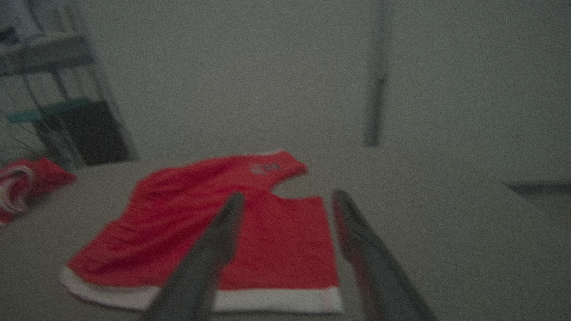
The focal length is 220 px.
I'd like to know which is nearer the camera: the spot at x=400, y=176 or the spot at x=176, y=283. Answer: The spot at x=176, y=283.
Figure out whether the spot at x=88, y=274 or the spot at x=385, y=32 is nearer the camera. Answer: The spot at x=88, y=274.
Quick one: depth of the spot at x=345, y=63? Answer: 0.692 m.
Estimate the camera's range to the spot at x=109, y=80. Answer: 0.799 m.
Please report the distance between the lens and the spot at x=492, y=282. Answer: 0.203 m.
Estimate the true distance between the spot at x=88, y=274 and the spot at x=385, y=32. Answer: 0.843 m.
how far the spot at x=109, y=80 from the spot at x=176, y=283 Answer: 1.046 m.
